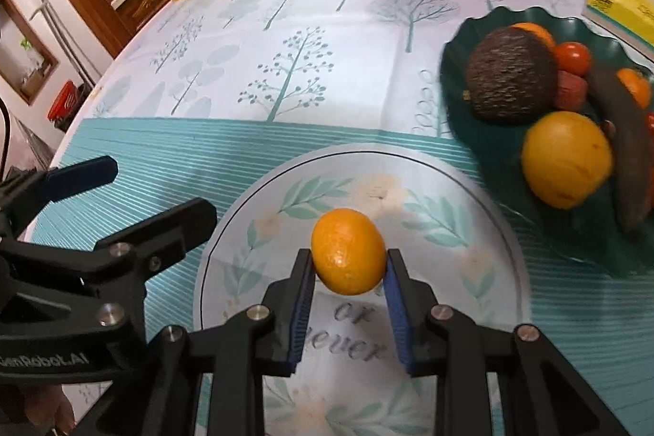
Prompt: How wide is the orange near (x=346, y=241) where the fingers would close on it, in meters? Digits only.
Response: 0.027

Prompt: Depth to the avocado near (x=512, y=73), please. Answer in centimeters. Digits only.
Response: 13.7

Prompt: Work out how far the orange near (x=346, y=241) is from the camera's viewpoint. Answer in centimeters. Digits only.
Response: 10.4

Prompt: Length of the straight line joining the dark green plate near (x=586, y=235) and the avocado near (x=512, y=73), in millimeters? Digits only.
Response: 104

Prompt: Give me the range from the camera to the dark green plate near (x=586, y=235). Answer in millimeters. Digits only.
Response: 125

